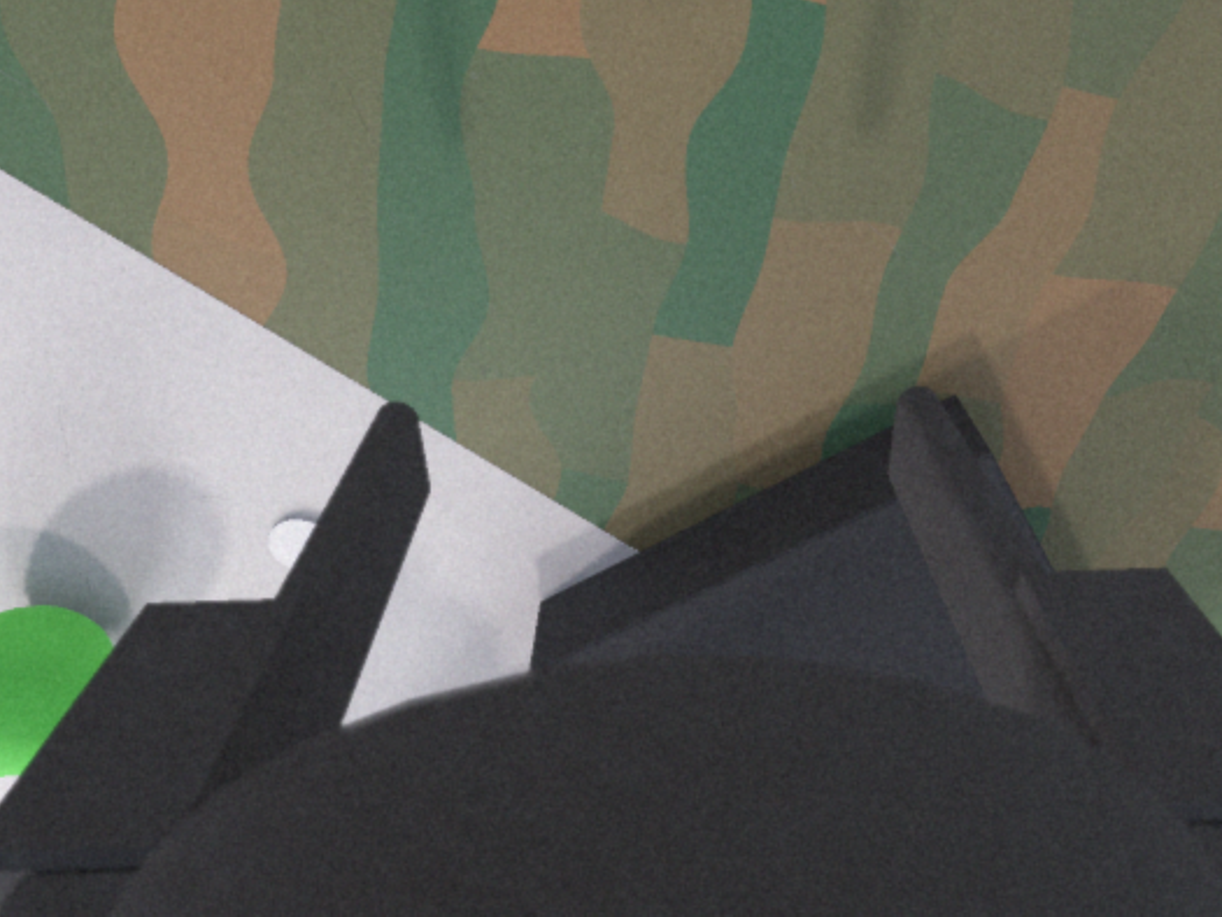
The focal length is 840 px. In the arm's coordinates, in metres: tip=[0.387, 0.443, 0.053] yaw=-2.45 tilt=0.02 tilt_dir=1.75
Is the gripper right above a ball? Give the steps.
Ball: pixel (10, 685)
Spot straight below the gripper: (658, 290)
Error right in the picture ~ -0.163 m
Error up in the picture ~ -0.087 m
Picture right, in the arm's axes = (cos(yaw), sin(yaw)) = (cos(-2.45), sin(-2.45)) = (-0.770, -0.638)
Picture up, in the arm's axes = (-sin(yaw), cos(yaw)) = (0.638, -0.770)
Move = error right * picture right + error up * picture up = -0.163 * (-0.770, -0.638) + (-0.087) * (0.638, -0.770) = (0.070, 0.171) m
Goal = tip + move = (0.387, 0.443) + (0.070, 0.171) = (0.457, 0.614) m
Distance to move = sqrt(0.070**2 + 0.171**2) = 0.185 m
Lined up (within 0.02 m)? 0.185 >= 0.02, so no
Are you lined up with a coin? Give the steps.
Coin: pixel (289, 538)
Spot straight below the gripper: (658, 290)
Error right in the picture ~ -0.103 m
Error up in the picture ~ -0.069 m
Picture right, in the arm's axes = (cos(yaw), sin(yaw)) = (cos(-2.45), sin(-2.45)) = (-0.770, -0.638)
Picture up, in the arm's axes = (-sin(yaw), cos(yaw)) = (0.638, -0.770)
Move = error right * picture right + error up * picture up = -0.103 * (-0.770, -0.638) + (-0.069) * (0.638, -0.770) = (0.035, 0.119) m
Goal = tip + move = (0.387, 0.443) + (0.035, 0.119) = (0.422, 0.562) m
Distance to move = sqrt(0.035**2 + 0.119**2) = 0.124 m
Lined up (within 0.02 m)? 0.124 >= 0.02, so no
